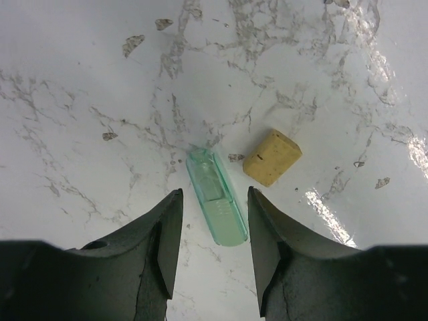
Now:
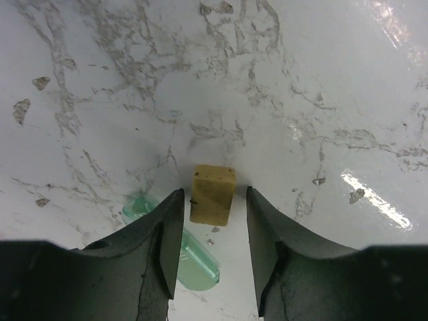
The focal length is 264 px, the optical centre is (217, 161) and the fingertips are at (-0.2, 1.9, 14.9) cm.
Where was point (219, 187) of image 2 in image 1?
[289, 152]
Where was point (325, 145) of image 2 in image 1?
[374, 134]
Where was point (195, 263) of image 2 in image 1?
[235, 215]
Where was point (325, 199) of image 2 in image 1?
[357, 181]
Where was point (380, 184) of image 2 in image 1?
[403, 176]
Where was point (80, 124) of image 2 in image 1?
[181, 69]
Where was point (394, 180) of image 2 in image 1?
[414, 174]
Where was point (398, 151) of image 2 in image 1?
[425, 151]
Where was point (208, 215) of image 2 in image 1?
[262, 173]
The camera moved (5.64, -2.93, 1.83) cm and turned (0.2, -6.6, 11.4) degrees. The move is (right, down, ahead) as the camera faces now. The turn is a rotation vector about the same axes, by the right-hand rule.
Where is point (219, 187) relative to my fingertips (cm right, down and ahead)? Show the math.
Match in image 1: (289, 152)
Lens distortion: small
With the camera's turn undone = (289, 152) rotated by (-0.2, 6.6, -11.4) degrees = (319, 135)
Parallax in x = 319 - 219 = 100 px
Pixels from centre = 319 - 217 = 102 px
Depth = (focal length × move right - pixels from centre × move ahead) / parallax = (264 × 5.64 - 102 × 1.83) / 100 = (1488.96 - 186.66) / 100 = 1302.3 / 100 = 13.0 cm
Right of the camera = (x - centre x) × depth / focal length = (219 - 217) × 13.0 / 264 = 0.1 cm
Down from the camera = (y - centre y) × depth / focal length = (187 - 161) × 13.0 / 264 = 1.3 cm
From the fingertips = (right, down, depth) - fingertips = (0.1, 1.3, 13.0) - (-0.2, 1.9, 14.9) = (0.3, -0.6, -1.9) cm
If I closed now, would that point be between the fingertips? no
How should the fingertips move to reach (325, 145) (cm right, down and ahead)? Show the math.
Match in image 1: (374, 134)
Lens distortion: small
With the camera's turn undone = (374, 134) rotated by (-0.2, 6.6, -11.4) degrees = (409, 97)
Parallax in x = 409 - 325 = 84 px
Pixels from centre = 409 - 217 = 192 px
Depth = (focal length × move right - pixels from centre × move ahead) / parallax = (264 × 5.64 - 192 × 1.83) / 84 = (1488.96 - 351.36) / 84 = 1137.6 / 84 = 13.5 cm
Right of the camera = (x - centre x) × depth / focal length = (325 - 217) × 13.5 / 264 = 5.5 cm
Down from the camera = (y - centre y) × depth / focal length = (145 - 161) × 13.5 / 264 = -0.8 cm
From the fingertips = (right, down, depth) - fingertips = (5.5, -0.8, 13.5) - (-0.2, 1.9, 14.9) = (5.7, -2.7, -1.4) cm
If I closed now, would that point be between the fingertips? no
